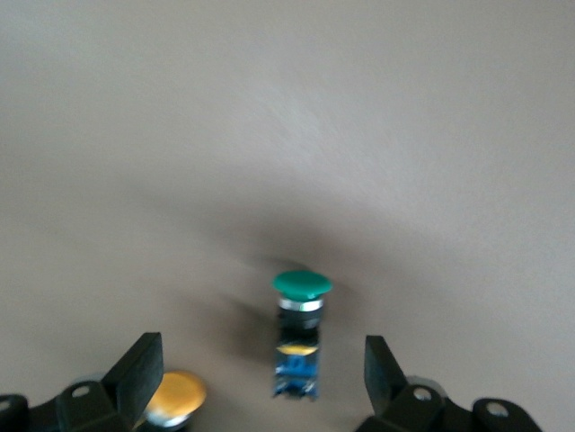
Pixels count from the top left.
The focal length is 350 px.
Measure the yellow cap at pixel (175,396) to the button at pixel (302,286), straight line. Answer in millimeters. Estimated: 121mm.
